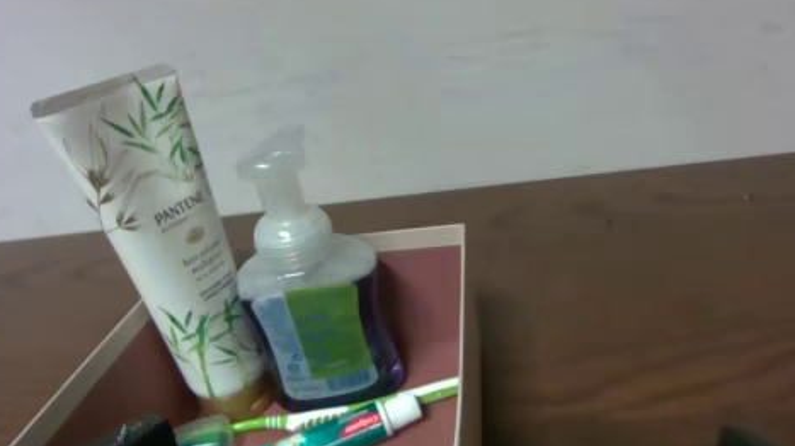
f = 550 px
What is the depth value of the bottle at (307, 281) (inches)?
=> It's roughly 11.4in from the lens.
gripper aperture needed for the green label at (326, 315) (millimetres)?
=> Somewhere near 34mm.
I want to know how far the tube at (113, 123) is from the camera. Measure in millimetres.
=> The depth is 263mm.
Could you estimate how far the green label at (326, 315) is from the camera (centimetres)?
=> It's 30.0cm away.
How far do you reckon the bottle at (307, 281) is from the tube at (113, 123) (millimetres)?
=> Around 119mm, point to point.
